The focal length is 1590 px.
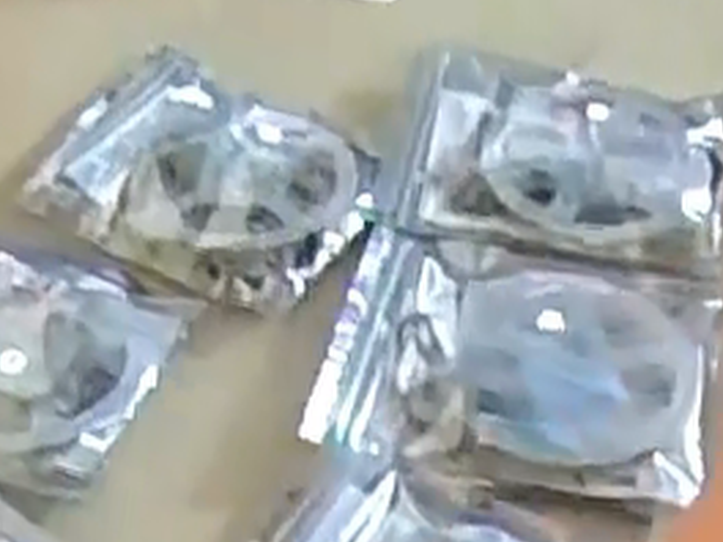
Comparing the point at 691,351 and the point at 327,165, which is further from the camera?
the point at 327,165

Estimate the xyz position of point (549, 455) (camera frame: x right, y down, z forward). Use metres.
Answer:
(0.070, 0.069, 0.590)

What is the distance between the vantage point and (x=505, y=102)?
737 millimetres

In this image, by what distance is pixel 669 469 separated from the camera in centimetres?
58.1

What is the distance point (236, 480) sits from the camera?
58.5 cm

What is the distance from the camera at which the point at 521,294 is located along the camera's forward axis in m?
0.652

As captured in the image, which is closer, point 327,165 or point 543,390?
point 543,390

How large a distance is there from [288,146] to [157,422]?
0.541 ft

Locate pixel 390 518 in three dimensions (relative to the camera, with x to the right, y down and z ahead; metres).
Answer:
(0.010, 0.089, 0.568)

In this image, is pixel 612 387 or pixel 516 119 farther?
pixel 516 119

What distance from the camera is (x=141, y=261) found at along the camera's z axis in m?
0.673

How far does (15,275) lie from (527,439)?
0.225 metres

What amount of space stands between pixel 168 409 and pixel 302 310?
8.1 centimetres

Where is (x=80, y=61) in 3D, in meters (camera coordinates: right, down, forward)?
(-0.136, -0.101, 0.771)

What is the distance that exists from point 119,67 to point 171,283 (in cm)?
16.3

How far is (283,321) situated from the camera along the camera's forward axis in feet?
2.134

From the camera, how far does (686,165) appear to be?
71.2 centimetres

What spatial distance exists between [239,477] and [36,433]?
0.262 ft

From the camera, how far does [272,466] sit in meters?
0.587

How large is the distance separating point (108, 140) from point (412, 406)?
20.1 cm

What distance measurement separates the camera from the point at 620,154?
71.5cm
